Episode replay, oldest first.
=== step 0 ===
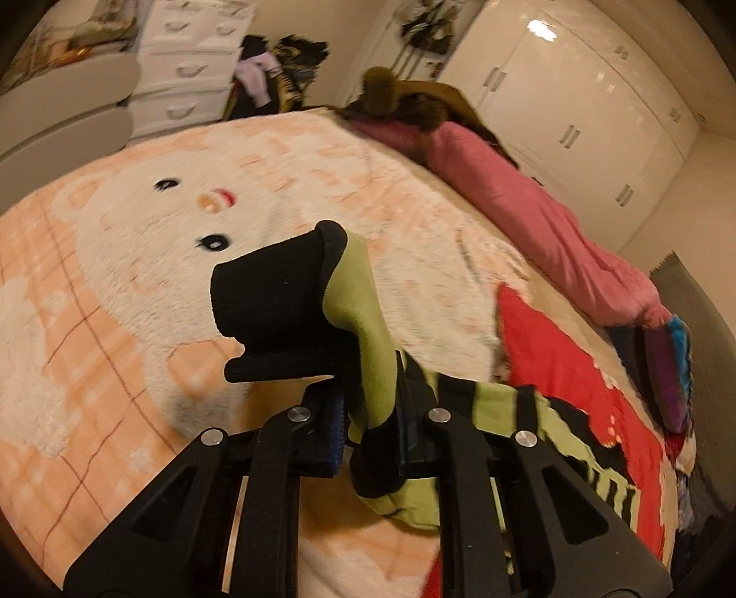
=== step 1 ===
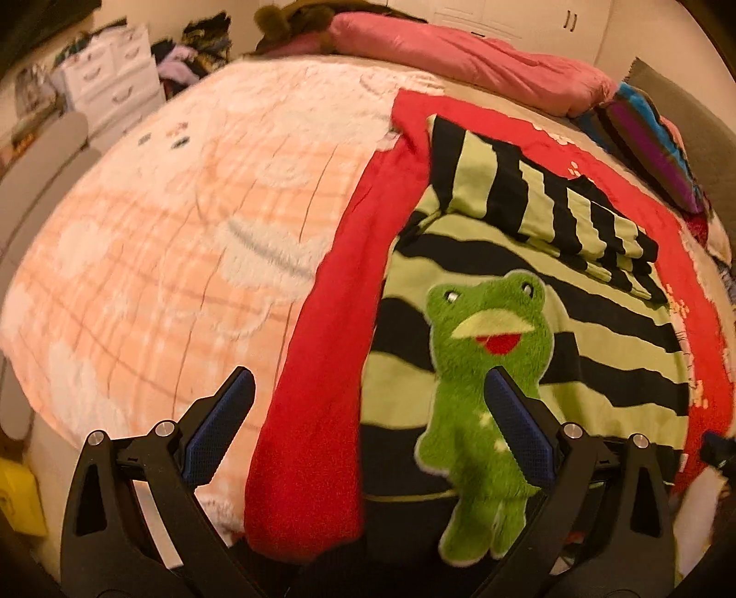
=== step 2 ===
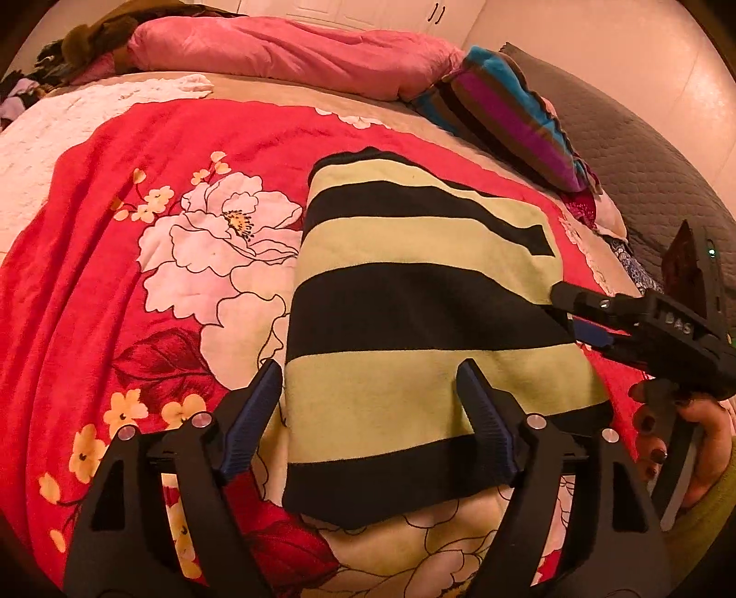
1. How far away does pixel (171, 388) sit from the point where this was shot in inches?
Roughly 4.4 inches from the viewpoint.
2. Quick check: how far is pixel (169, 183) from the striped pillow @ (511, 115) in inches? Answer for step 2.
About 27.7 inches.
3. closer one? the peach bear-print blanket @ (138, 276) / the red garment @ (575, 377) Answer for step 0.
The peach bear-print blanket is nearer the lens.
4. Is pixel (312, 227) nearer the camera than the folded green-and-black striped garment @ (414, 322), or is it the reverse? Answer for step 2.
Closer: the folded green-and-black striped garment @ (414, 322)
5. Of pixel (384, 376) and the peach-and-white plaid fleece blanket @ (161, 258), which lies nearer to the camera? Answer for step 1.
Closer: pixel (384, 376)
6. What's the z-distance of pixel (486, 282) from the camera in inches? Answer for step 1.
7.9 inches or so.
